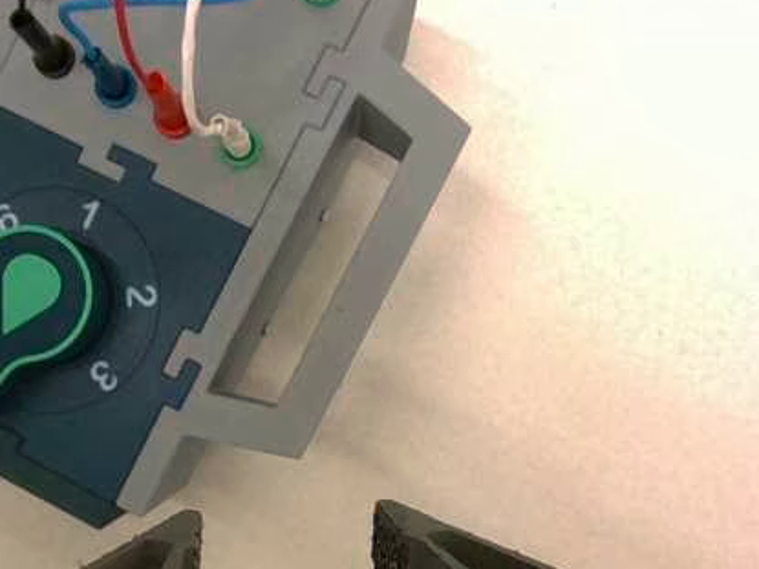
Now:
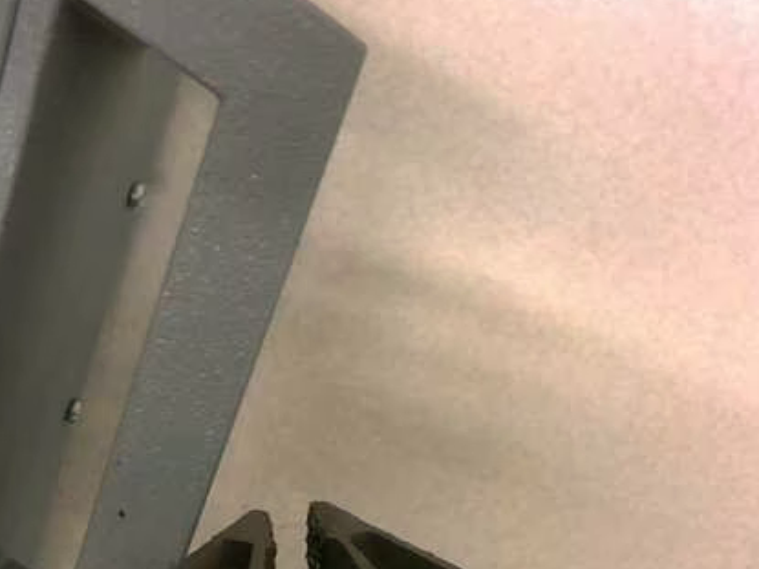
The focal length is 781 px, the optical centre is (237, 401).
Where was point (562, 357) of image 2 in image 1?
[542, 346]
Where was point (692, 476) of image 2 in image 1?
[615, 427]
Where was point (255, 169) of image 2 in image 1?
[423, 168]
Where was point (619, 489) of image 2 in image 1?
[572, 431]
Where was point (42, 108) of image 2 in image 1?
[336, 137]
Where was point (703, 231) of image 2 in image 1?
[622, 284]
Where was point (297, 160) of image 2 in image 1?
[440, 167]
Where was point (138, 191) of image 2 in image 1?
[324, 214]
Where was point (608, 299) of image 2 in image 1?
[569, 315]
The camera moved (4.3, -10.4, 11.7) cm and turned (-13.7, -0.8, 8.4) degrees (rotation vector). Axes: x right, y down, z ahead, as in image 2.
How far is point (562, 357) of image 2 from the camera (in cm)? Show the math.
In image 1: (542, 346)
Lens distortion: small
Without the rotation = (542, 346) rotated by (13.7, 0.8, -8.4) degrees = (545, 102)
Parallax in y = 102 - 357 = -255 px
Pixels from centre = 102 - 401 = -299 px
Depth = (focal length * move down - pixels from centre * move ahead) / parallax = (781 * (-10.4) - (-299) * 11.7) / (-255) = (-8122.4 - (-3498.3)) / (-255) = -4624.1 / (-255) = 18.1 cm
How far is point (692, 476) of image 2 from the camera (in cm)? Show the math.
In image 1: (615, 427)
Lens distortion: small
Without the rotation = (615, 427) rotated by (13.7, 0.8, -8.4) degrees = (626, 179)
Parallax in y = 179 - 476 = -297 px
Pixels from centre = 179 - 401 = -222 px
Depth = (focal length * move down - pixels from centre * move ahead) / parallax = (781 * (-10.4) - (-222) * 11.7) / (-297) = (-8122.4 - (-2597.4)) / (-297) = -5525 / (-297) = 18.6 cm
